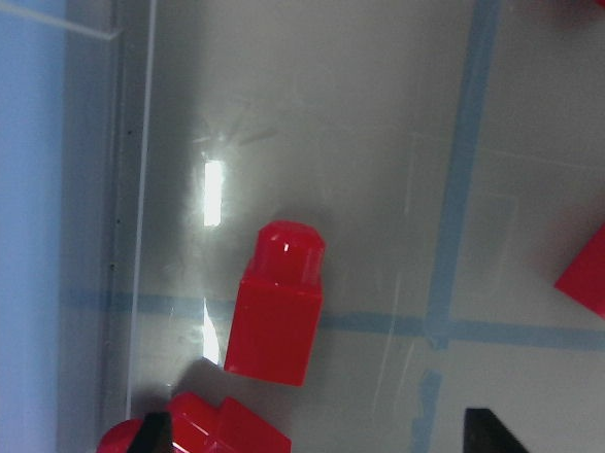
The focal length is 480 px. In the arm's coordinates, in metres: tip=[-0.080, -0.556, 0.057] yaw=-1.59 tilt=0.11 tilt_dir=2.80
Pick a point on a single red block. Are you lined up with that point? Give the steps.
Single red block: pixel (275, 309)
Going straight down, the gripper lands at: (310, 346)
Gap right in the picture ≈ -0.014 m
Gap up in the picture ≈ 0.032 m
Picture right, in the arm's axes = (cos(yaw), sin(yaw)) = (cos(-1.59), sin(-1.59)) = (-0.019, -1.000)
Picture up, in the arm's axes = (-sin(yaw), cos(yaw)) = (1.000, -0.019)
Move = gap right · picture right + gap up · picture up = -0.014 · (-0.019, -1.000) + 0.032 · (1.000, -0.019) = (0.032, 0.013) m
Target = tip + move = (-0.080, -0.556) + (0.032, 0.013) = (-0.048, -0.543) m
Length of the move = √(0.032² + 0.013²) = 0.035 m
Lined up (within 0.02 m)? 0.035 ≥ 0.02, so no
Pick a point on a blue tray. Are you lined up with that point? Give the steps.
Blue tray: pixel (6, 258)
Going straight down, the gripper lands at: (310, 346)
Gap right in the picture ≈ -0.096 m
Gap up in the picture ≈ 0.057 m
Picture right, in the arm's axes = (cos(yaw), sin(yaw)) = (cos(-1.59), sin(-1.59)) = (-0.019, -1.000)
Picture up, in the arm's axes = (-sin(yaw), cos(yaw)) = (1.000, -0.019)
Move = gap right · picture right + gap up · picture up = -0.096 · (-0.019, -1.000) + 0.057 · (1.000, -0.019) = (0.059, 0.095) m
Target = tip + move = (-0.080, -0.556) + (0.059, 0.095) = (-0.021, -0.461) m
Length of the move = √(0.059² + 0.095²) = 0.112 m
Lined up (within 0.02 m)? 0.112 ≥ 0.02, so no
